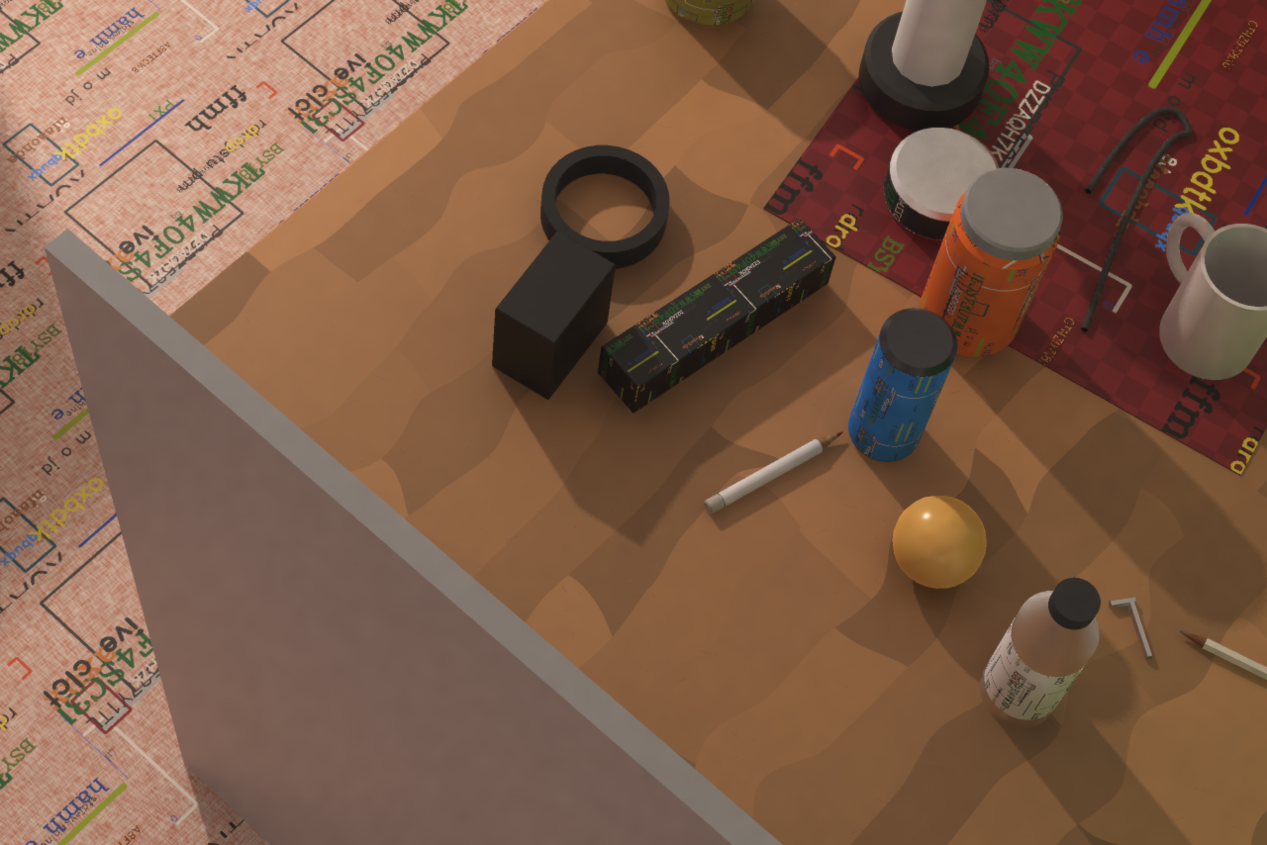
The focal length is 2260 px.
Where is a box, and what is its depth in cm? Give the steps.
Location: (552, 315)
Opposite edges: (506, 374), (598, 254)
Apparent span = sqrt((598 - 506)**2 + (374 - 254)**2) = 151 px
Real span ~ 11.1 cm
Depth = focal length * real span / apparent span = 2260 * 11.1 / 151 = 166.1 cm
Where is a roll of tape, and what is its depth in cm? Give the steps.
Location: (616, 166)
Opposite edges: (547, 177), (665, 227)
Apparent span = sqrt((665 - 547)**2 + (227 - 177)**2) = 128 px
Real span ~ 9.6 cm
Depth = focal length * real span / apparent span = 2260 * 9.6 / 128 = 169.5 cm
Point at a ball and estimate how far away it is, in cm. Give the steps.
Location: (939, 541)
Opposite edges: (893, 542), (986, 542)
Apparent span = 986 - 893 = 93 px
Real span ~ 6.3 cm
Depth = focal length * real span / apparent span = 2260 * 6.3 / 93 = 153.1 cm
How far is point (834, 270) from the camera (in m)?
1.693
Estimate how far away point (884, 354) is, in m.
1.510
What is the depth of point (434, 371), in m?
1.623
